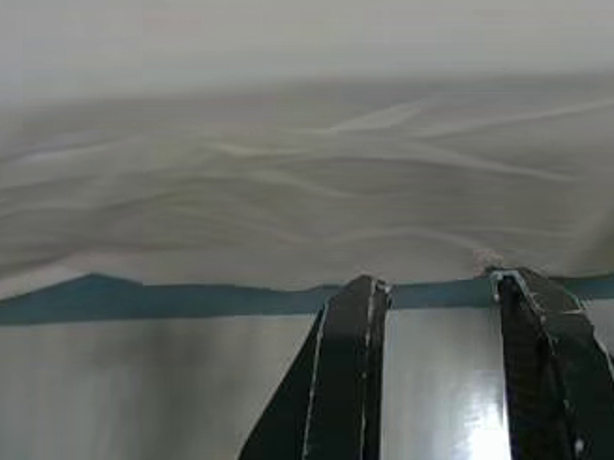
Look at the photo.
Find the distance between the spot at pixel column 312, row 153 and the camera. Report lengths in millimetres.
336 mm.
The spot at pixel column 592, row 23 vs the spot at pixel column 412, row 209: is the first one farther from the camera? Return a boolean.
False
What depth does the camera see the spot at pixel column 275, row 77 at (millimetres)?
323 mm.
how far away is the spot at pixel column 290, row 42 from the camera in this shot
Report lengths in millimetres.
324 mm.
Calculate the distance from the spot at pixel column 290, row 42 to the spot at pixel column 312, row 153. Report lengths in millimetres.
48 mm.
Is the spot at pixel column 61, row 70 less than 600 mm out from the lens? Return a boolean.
True
